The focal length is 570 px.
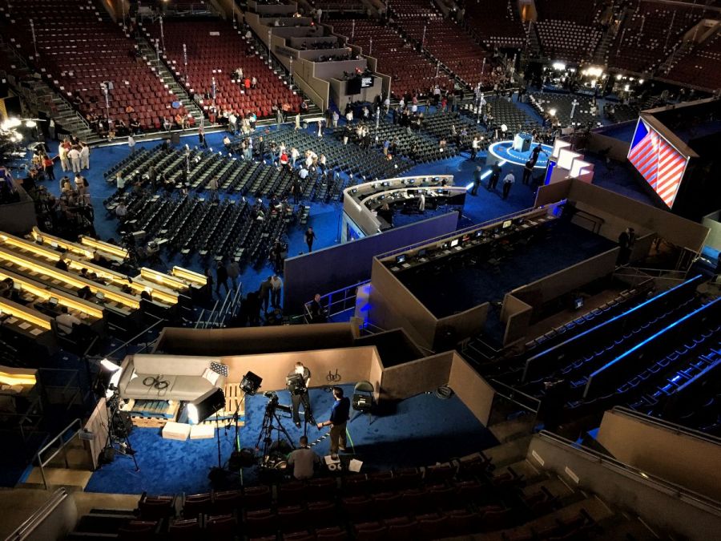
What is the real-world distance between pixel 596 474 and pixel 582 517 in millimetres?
945

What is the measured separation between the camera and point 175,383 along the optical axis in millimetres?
11039

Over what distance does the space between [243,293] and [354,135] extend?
13.9 m

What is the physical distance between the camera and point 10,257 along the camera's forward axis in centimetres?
1494

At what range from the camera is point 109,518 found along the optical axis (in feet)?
27.7

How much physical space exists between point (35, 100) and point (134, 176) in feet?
25.3

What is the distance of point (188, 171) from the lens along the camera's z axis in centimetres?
2245

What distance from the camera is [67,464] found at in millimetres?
9820

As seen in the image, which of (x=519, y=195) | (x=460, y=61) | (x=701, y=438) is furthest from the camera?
(x=460, y=61)

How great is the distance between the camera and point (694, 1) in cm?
4206

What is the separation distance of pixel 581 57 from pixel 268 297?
38.0m

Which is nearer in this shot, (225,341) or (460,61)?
(225,341)

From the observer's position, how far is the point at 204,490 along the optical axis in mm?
9867

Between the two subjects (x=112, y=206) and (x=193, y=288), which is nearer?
(x=193, y=288)

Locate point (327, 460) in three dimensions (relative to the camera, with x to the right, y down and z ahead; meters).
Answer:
(-0.61, 3.49, 10.45)

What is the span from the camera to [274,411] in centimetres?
1029

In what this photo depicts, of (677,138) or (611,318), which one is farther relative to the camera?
(677,138)

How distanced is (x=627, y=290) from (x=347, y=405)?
10.1 m

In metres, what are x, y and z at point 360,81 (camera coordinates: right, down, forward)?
(0.02, -10.49, 31.53)

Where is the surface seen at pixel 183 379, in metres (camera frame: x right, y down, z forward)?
(-3.46, 2.14, 11.14)

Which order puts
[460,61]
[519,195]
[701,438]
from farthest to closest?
[460,61]
[519,195]
[701,438]

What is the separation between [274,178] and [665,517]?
18361 millimetres

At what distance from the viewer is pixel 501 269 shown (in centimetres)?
1636
